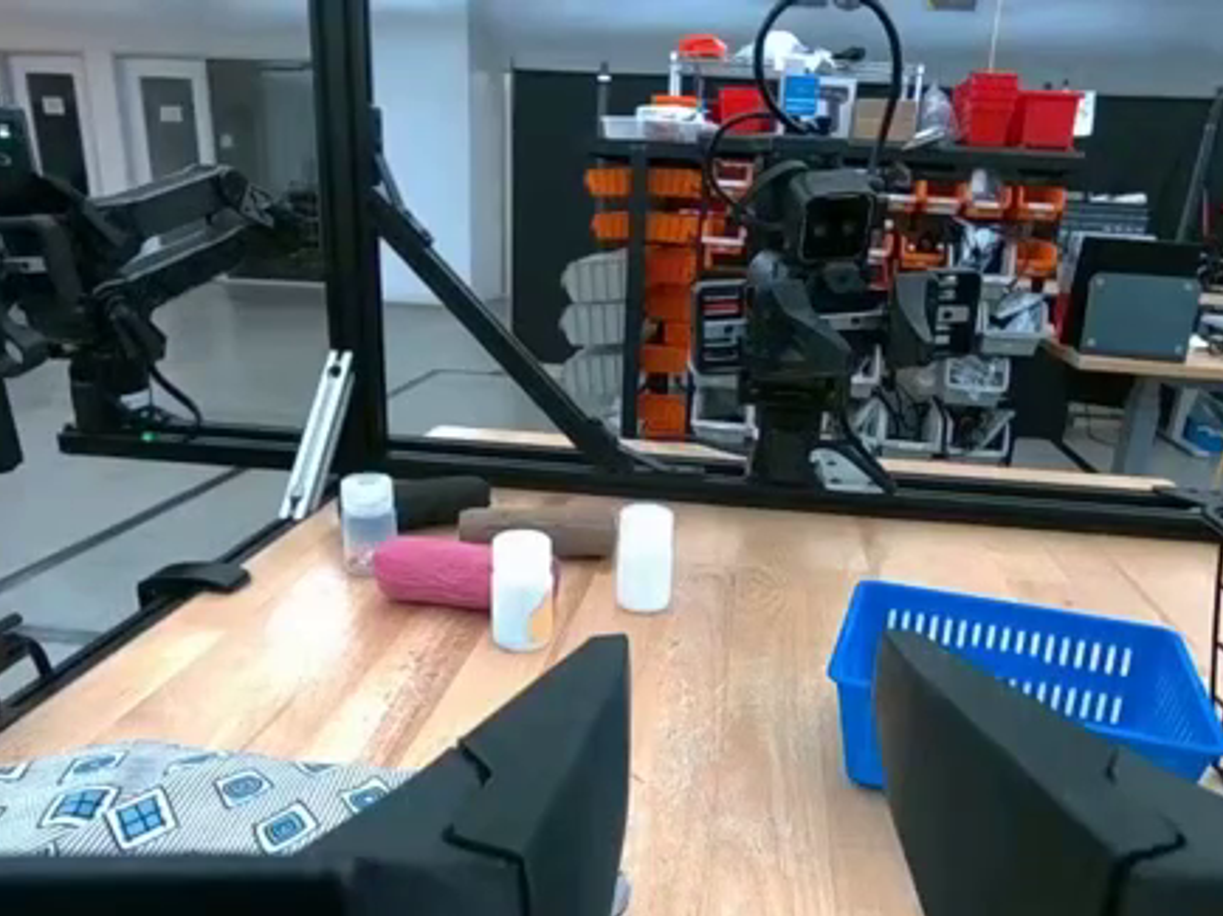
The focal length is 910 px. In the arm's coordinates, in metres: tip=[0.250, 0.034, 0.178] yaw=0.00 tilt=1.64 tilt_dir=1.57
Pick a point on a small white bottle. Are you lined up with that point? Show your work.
Small white bottle: at (522, 579)
Spot straight below the gripper: below the picture
Offset right in the picture: about -0.083 m
Offset up in the picture: about 0.361 m
Picture right, in the arm's axes = (cos(yaw), sin(yaw)) = (cos(0.00), sin(0.00)) = (1.000, 0.000)
Picture up, in the arm's axes = (-sin(yaw), cos(yaw)) = (0.000, 1.000)
Move = offset right * picture right + offset up * picture up = -0.083 * (1.000, 0.000) + 0.361 * (0.000, 1.000) = (-0.083, 0.361) m
Goal = tip + move = (0.250, 0.034) + (-0.083, 0.361) = (0.167, 0.395) m
Distance to move = sqrt((-0.083)^2 + 0.361^2) = 0.370 m
Lined up (within 0.02 m)? 0.370 >= 0.02, so no
